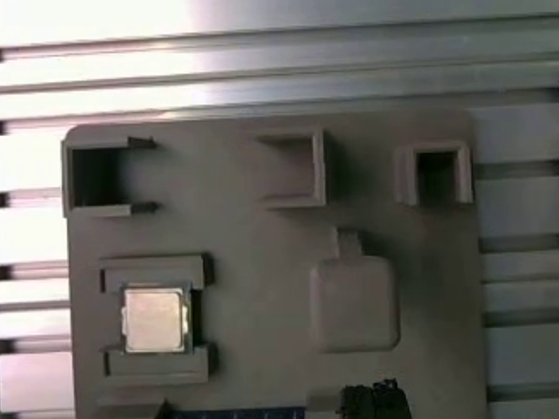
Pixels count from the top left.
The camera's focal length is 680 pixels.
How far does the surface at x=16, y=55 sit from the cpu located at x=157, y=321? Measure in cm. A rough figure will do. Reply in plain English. About 17 cm.
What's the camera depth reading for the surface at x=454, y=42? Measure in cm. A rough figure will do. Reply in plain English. Somewhere near 36 cm.
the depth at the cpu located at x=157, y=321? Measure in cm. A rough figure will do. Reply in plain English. 36 cm or so.
